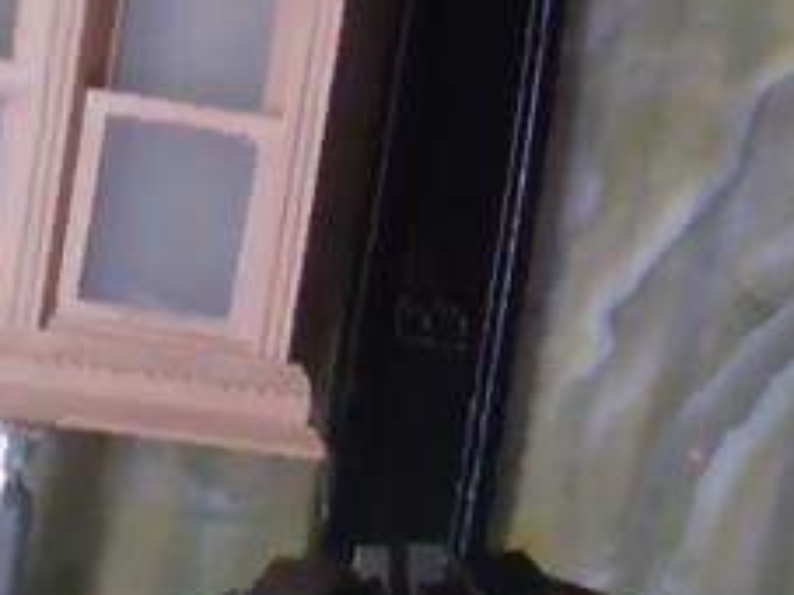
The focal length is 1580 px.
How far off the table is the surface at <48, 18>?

0.7 in

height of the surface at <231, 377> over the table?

0.7 in

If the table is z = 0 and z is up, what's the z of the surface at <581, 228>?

0.0 in

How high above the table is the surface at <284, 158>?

0.6 in

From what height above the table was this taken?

16.4 in

